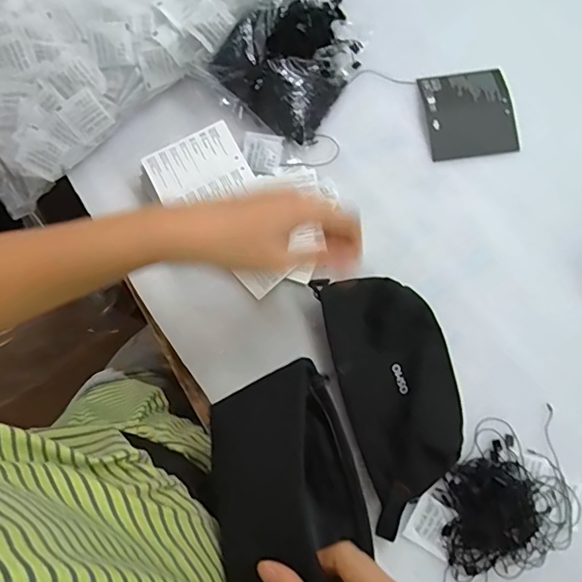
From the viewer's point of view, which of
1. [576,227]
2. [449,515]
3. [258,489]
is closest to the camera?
[258,489]

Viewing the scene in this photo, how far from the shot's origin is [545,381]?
1.447 ft

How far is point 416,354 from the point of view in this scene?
1.393 feet

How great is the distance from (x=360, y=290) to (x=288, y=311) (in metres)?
0.073

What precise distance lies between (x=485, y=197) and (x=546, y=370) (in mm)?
178

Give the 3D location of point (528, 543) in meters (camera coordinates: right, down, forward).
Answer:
(0.194, 0.207, 0.395)

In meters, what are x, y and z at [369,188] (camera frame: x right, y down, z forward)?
(0.080, -0.105, 0.493)

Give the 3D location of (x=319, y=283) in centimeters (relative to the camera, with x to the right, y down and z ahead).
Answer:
(2.6, -0.7, 44.8)

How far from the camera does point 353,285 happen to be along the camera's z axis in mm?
438

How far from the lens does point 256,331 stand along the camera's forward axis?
0.457 meters

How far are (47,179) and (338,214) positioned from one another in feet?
1.065

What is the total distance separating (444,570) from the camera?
0.402m

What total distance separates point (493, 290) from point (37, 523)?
41.5cm

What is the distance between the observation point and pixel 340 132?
502 mm

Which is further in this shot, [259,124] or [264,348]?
[259,124]

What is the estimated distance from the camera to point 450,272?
0.480 metres

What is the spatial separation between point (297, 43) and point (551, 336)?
0.373 m

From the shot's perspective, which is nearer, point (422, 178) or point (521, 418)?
point (521, 418)

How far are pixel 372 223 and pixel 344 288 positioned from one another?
3.64 inches

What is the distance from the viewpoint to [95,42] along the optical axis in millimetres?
467

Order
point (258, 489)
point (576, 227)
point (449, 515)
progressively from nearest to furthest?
point (258, 489)
point (449, 515)
point (576, 227)

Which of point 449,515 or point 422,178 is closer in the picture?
point 449,515

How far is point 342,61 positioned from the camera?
50.9 cm
